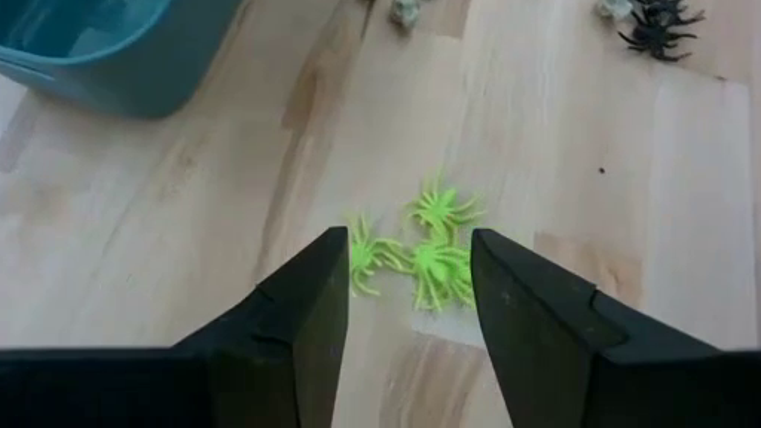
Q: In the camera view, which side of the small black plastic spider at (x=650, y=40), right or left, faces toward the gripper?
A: left
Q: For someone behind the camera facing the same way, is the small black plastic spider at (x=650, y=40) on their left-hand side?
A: no
